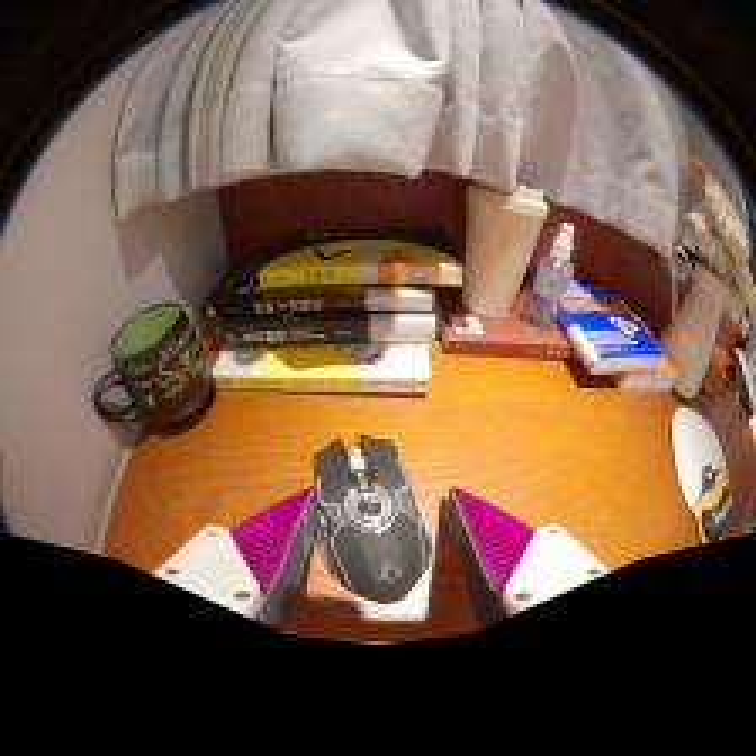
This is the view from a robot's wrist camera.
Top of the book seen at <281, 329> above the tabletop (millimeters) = 56
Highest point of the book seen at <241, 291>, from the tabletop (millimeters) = 76
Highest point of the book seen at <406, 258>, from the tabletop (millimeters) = 97
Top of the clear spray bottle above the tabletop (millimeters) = 129
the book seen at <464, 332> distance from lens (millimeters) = 311
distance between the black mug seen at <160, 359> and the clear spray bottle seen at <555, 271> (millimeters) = 382
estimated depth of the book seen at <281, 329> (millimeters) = 271
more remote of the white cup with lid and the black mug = white cup with lid
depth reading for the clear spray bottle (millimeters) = 261
